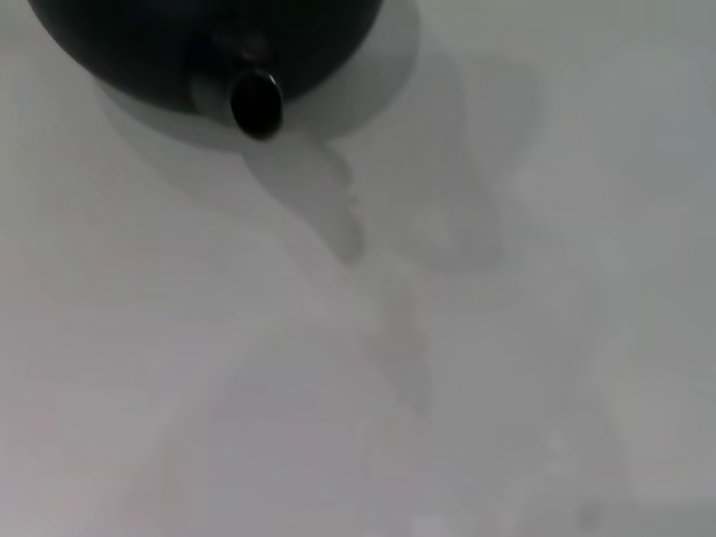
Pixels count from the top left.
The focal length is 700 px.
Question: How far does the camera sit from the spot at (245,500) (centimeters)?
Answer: 21 cm from the camera.

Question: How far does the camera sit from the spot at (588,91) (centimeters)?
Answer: 28 cm from the camera.

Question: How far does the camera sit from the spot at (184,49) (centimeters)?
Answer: 20 cm from the camera.

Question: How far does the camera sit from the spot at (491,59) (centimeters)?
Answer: 28 cm from the camera.

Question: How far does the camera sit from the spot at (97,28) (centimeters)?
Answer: 20 cm from the camera.

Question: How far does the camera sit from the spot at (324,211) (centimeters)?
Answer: 25 cm from the camera.

